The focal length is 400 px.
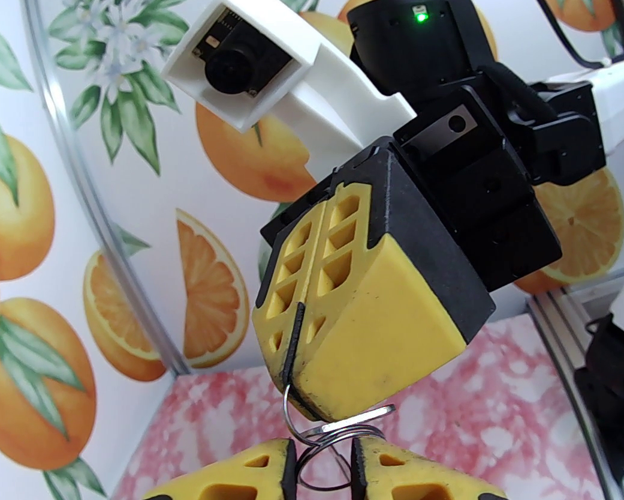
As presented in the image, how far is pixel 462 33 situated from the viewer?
0.183 metres

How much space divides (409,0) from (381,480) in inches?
8.13

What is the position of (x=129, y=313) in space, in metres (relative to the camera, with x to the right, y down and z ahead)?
(-0.366, 0.126, 0.743)

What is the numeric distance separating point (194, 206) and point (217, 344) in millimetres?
294

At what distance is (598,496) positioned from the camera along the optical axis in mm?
283

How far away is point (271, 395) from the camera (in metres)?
0.662

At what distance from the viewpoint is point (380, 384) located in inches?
3.32

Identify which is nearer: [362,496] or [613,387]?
[362,496]

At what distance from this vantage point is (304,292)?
0.329 feet

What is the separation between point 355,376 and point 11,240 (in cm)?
63.9

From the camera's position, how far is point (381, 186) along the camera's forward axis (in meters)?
0.103

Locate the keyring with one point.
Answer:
[334, 442]

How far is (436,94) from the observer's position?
0.191 m

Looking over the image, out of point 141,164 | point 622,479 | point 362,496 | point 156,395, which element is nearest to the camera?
point 362,496

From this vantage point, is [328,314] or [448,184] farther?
[448,184]

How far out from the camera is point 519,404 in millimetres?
461

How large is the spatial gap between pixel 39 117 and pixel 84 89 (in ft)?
0.333

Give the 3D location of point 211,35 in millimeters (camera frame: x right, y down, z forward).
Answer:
(-35, -73, 121)
